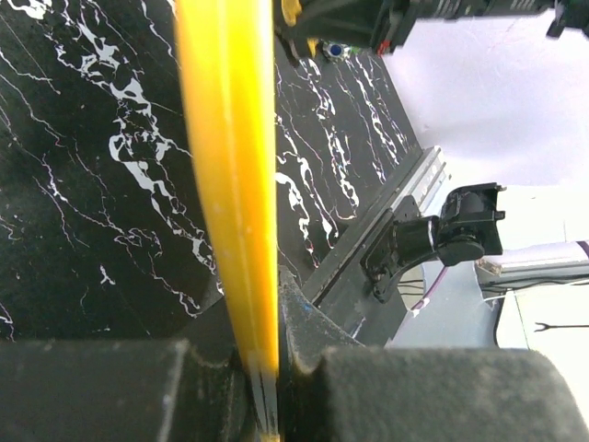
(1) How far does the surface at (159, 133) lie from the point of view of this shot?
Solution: 0.327 meters
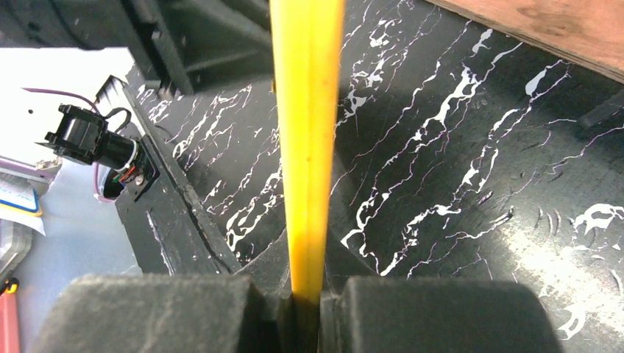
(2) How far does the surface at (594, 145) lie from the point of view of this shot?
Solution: 0.246 meters
